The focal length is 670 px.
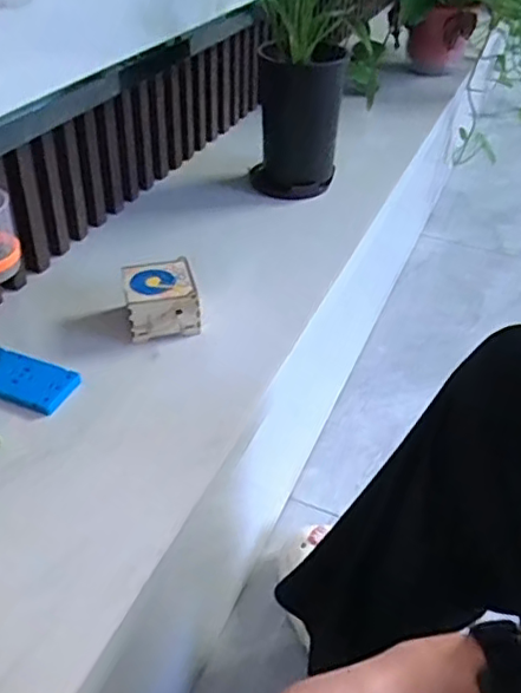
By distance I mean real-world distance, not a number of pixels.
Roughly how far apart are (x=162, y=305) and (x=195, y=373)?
0.251 ft

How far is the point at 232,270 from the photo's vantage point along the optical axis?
109.9 centimetres

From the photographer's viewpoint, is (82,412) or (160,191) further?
(160,191)

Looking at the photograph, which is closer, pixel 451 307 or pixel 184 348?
pixel 184 348

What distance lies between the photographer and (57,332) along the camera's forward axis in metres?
0.696

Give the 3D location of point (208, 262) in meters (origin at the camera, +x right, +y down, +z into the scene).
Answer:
(-0.084, -0.136, 1.075)

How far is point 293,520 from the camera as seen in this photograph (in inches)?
35.12

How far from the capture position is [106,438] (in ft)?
1.927

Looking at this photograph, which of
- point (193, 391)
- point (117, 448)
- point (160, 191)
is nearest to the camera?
point (117, 448)

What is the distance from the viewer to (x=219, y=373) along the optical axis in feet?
2.220

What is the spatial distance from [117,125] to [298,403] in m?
0.472

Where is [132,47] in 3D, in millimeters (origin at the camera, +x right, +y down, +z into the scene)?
(-142, -332, 730)

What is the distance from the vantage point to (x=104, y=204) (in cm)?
88.4

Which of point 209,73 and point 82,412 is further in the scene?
point 209,73

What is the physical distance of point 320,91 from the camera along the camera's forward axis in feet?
2.875

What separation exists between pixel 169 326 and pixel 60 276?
0.602 ft

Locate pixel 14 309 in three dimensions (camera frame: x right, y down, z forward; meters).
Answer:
(-0.265, -0.040, 0.723)

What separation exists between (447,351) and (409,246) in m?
0.468

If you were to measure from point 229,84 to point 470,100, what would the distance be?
728 mm

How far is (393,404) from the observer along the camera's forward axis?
107.5 cm

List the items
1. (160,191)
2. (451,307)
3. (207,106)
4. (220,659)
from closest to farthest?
1. (220,659)
2. (160,191)
3. (207,106)
4. (451,307)

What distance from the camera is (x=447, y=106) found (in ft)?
4.782

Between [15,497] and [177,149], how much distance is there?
65.4 centimetres
